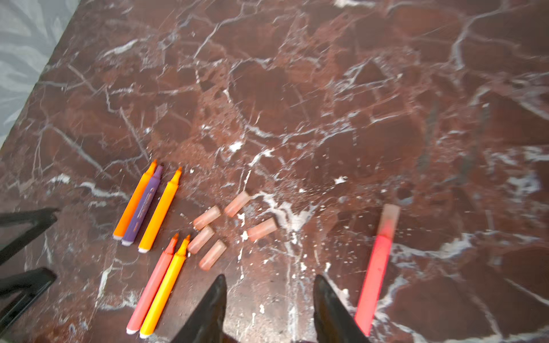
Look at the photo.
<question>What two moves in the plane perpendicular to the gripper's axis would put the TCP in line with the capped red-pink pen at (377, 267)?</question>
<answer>120 mm to the right, 90 mm down</answer>
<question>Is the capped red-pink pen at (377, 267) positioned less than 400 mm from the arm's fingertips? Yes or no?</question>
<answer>Yes</answer>
